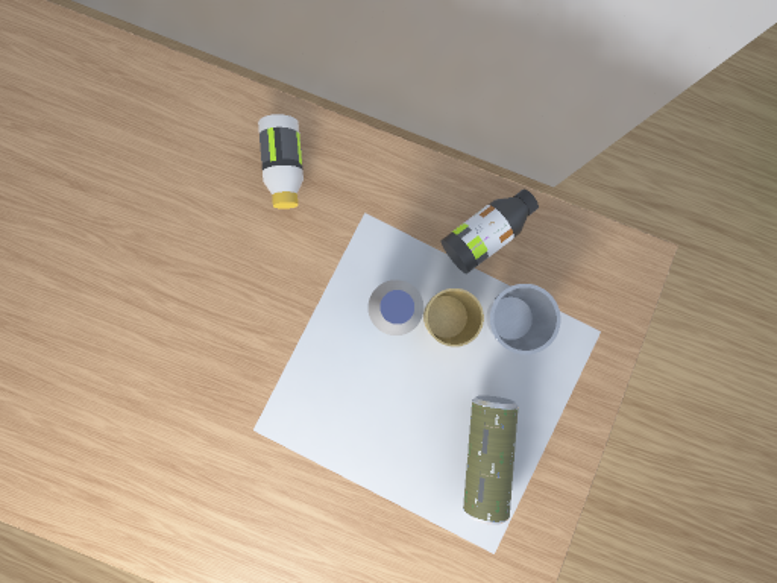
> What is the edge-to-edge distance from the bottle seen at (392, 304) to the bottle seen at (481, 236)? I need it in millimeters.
67
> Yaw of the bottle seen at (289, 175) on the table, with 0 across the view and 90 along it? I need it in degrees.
84
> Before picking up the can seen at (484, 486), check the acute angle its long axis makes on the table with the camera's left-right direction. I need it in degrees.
85
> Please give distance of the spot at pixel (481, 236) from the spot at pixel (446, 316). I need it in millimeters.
110
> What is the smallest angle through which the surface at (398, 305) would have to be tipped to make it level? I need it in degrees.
0
